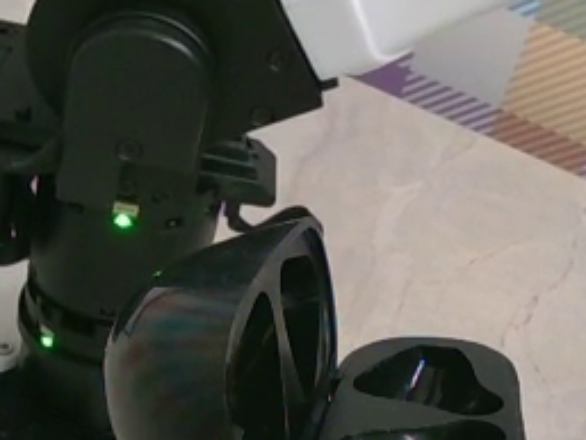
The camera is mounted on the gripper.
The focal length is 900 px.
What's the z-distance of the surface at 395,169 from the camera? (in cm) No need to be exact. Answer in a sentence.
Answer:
The depth of the surface at 395,169 is 65 cm.
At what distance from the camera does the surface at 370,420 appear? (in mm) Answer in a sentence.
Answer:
The camera is separated from the surface at 370,420 by 90 mm.
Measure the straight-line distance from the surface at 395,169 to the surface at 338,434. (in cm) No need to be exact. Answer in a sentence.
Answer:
The distance of the surface at 395,169 from the surface at 338,434 is about 57 cm.
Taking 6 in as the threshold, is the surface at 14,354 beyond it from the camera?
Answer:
Yes
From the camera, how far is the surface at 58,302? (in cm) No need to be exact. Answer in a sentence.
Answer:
The z-distance from the camera to the surface at 58,302 is 29 cm.
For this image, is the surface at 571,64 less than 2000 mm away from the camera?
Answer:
Yes
